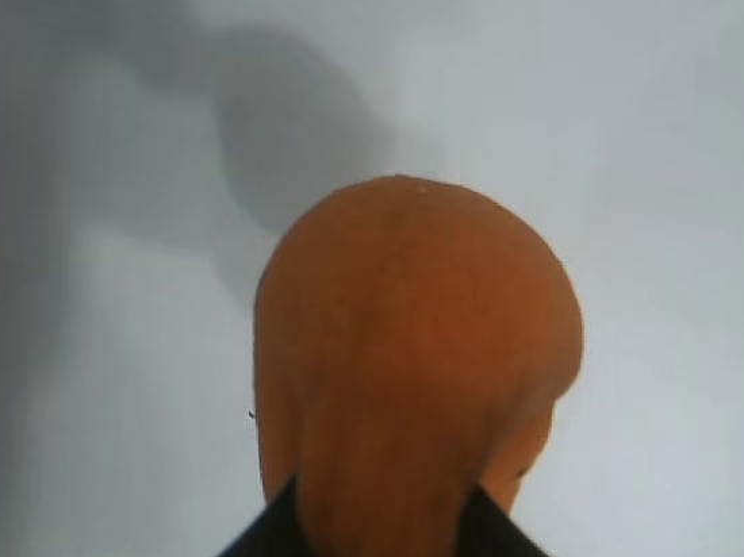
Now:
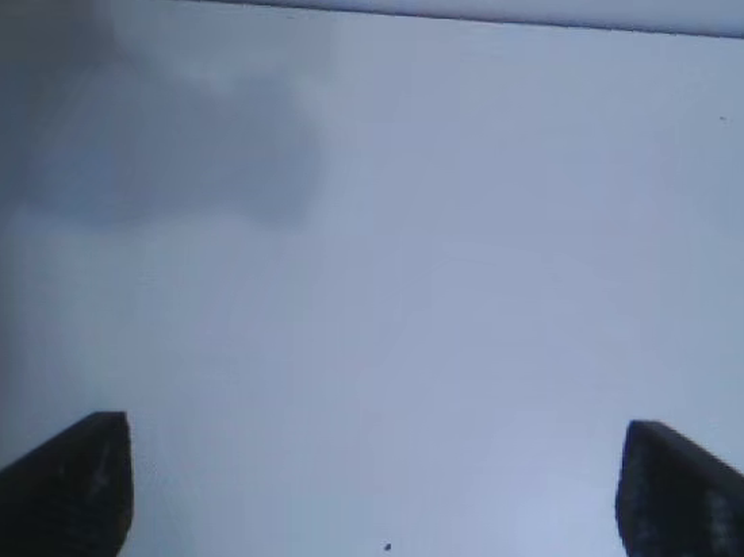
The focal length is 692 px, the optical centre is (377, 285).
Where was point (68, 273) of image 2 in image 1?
out of view
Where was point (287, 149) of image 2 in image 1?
out of view
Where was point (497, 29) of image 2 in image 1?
out of view
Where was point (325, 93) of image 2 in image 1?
out of view
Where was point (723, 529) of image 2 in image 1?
on the gripper
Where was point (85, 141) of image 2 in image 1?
out of view
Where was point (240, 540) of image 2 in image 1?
[167, 314]
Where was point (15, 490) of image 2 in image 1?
on the gripper
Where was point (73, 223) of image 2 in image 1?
out of view
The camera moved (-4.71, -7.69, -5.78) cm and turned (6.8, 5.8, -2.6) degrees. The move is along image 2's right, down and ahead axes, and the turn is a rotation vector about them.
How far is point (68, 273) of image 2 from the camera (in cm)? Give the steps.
Same point in image 1: out of view, so can't triangulate
Depth ~ 31.7 cm
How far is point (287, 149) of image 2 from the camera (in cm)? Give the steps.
Same point in image 1: out of view, so can't triangulate
Depth ~ 31.8 cm
